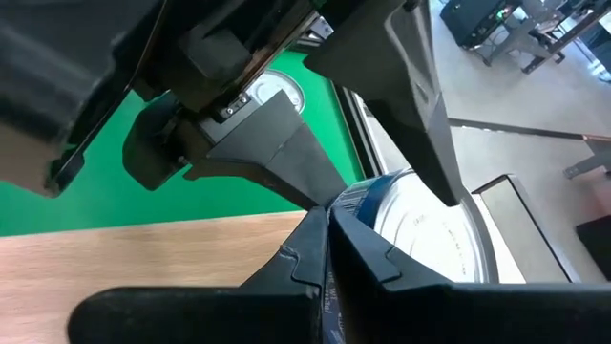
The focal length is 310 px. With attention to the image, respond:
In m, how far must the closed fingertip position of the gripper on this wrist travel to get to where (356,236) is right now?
0.03

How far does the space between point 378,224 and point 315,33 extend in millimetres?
475

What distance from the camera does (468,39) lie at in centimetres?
281.7

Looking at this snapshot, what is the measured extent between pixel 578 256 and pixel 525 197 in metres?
2.27

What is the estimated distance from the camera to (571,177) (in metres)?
2.32

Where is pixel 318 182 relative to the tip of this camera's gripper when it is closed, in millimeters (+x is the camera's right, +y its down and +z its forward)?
(-4, -13, 29)

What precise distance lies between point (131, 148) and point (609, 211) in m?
3.15

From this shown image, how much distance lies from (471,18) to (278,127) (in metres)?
3.33

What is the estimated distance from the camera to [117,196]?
29.7 centimetres

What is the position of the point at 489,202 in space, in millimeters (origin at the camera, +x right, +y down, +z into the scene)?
(155, 27, 259)

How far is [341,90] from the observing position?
0.49 m

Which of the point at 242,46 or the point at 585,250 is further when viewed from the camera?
the point at 585,250

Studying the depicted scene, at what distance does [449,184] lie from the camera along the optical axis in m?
0.11

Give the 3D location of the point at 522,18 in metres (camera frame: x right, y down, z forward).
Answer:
(1.994, -1.374, 2.802)

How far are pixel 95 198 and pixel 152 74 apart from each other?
0.24 meters

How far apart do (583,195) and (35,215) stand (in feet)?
9.93

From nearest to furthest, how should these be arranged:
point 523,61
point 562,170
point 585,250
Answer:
point 585,250
point 562,170
point 523,61

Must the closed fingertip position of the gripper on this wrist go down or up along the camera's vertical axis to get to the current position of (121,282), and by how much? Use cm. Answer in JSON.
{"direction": "down", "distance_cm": 3.4}

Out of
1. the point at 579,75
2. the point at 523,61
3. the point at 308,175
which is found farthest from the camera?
the point at 579,75

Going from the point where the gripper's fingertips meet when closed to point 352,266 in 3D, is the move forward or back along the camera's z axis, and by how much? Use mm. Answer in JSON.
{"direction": "back", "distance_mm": 31}

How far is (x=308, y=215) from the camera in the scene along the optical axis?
0.10 m

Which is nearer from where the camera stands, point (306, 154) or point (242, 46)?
point (242, 46)

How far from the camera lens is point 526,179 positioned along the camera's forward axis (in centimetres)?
210.8

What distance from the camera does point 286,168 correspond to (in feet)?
0.44

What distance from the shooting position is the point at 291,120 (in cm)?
14.5

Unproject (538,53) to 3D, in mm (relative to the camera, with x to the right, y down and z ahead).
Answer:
(2287, -1123, 2992)

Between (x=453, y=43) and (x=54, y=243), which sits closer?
(x=54, y=243)
